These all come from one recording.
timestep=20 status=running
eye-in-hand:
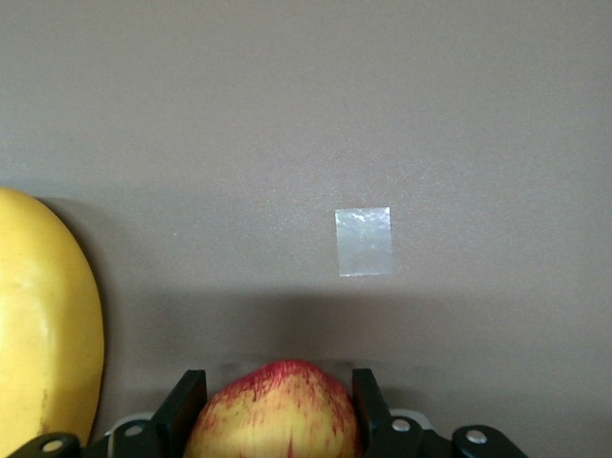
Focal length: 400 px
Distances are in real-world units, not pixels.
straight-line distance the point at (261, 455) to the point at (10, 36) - 21.8 centimeters
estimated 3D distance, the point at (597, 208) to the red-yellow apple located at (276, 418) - 15.6 centimeters
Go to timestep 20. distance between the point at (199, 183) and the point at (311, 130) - 5.6 centimeters
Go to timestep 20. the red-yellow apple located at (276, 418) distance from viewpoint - 12.3 centimeters
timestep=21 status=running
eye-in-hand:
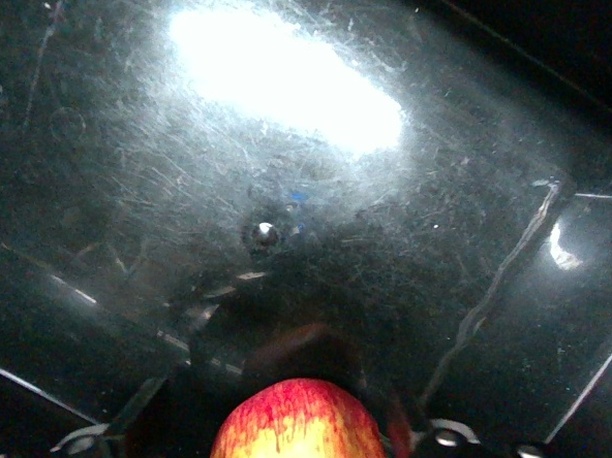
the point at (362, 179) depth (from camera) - 15.9 centimeters
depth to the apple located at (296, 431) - 13.2 centimeters
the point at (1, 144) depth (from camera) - 16.0 centimeters
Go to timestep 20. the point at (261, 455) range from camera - 11.7 centimeters
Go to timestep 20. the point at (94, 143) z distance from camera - 18.6 centimeters
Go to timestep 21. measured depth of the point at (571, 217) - 16.0 centimeters
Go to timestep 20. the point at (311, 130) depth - 17.9 centimeters
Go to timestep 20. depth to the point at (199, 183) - 18.1 centimeters
